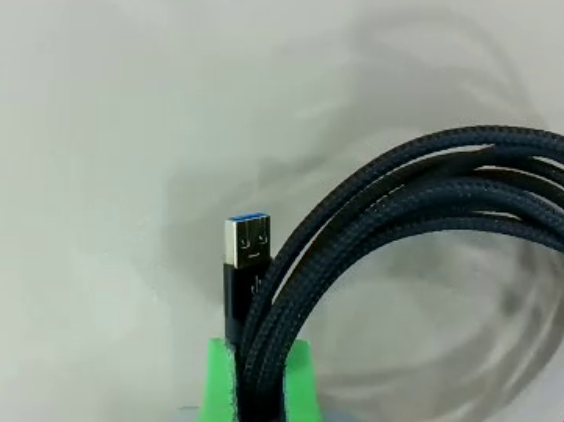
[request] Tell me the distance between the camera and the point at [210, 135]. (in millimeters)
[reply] 162 millimetres
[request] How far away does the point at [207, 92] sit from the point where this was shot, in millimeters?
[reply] 158 millimetres
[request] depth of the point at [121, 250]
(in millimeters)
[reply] 174 millimetres
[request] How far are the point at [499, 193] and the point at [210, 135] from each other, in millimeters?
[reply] 82 millimetres
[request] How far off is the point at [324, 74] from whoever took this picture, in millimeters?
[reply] 156 millimetres
